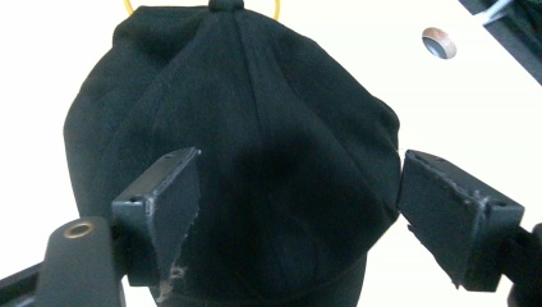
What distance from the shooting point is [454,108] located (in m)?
0.321

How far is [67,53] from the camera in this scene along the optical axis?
0.248 metres

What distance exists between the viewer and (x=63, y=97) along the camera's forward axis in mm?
234

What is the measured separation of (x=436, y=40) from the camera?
35.1 centimetres

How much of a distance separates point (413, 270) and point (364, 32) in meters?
0.264

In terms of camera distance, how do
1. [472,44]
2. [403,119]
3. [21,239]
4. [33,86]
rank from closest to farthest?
[21,239] → [33,86] → [403,119] → [472,44]

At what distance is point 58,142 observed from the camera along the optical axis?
221 mm

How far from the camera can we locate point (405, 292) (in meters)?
0.237

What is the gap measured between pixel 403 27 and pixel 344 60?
0.107 meters

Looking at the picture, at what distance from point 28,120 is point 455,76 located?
44.2 centimetres

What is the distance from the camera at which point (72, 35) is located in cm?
25.6

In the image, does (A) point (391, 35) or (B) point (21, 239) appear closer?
(B) point (21, 239)

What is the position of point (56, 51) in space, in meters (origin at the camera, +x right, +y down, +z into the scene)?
(-0.191, -0.091, 0.247)

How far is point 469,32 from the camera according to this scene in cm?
36.7

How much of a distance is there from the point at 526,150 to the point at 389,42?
20.1 cm

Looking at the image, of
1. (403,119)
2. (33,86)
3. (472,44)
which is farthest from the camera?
(472,44)

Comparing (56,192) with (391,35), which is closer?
(56,192)

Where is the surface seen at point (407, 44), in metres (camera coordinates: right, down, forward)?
(0.168, -0.134, 0.340)

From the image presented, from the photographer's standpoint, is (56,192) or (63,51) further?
(63,51)

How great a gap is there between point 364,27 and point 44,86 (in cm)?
33.7

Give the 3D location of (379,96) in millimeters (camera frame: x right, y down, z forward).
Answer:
(119, -62, 304)

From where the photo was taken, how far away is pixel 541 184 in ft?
1.007

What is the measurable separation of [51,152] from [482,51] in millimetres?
491
